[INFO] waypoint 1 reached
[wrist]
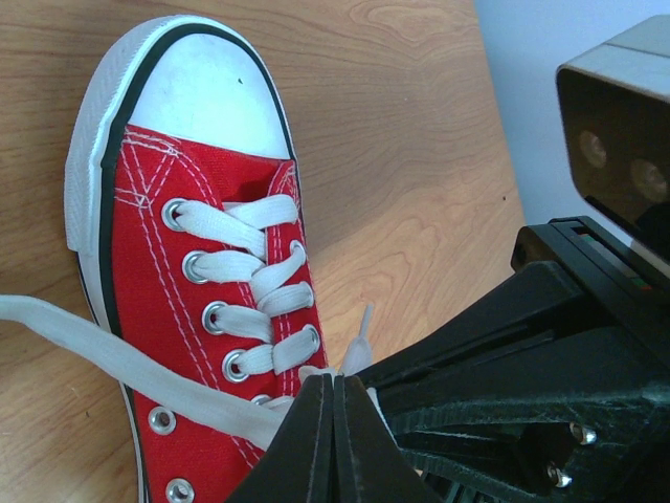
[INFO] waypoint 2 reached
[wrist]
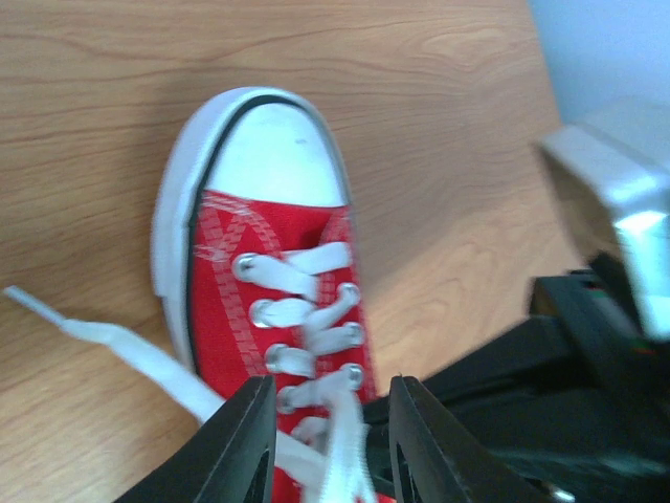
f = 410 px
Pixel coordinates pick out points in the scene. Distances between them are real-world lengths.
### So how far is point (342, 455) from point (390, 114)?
It's about 22.7cm.

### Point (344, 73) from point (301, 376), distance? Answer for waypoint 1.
Around 21.4cm.

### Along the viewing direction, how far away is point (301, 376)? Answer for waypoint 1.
The depth is 13.2cm.

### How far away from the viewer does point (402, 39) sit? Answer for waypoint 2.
I'd estimate 30.0cm.

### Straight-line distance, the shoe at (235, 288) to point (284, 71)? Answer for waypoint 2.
Roughly 13.7cm.

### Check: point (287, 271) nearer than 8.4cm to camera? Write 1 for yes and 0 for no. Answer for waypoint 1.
0

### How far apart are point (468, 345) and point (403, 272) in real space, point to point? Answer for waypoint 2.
Approximately 8.8cm.

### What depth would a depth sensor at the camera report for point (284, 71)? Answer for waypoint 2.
About 21.8cm from the camera.

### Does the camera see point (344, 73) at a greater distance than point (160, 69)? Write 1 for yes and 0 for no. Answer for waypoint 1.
1

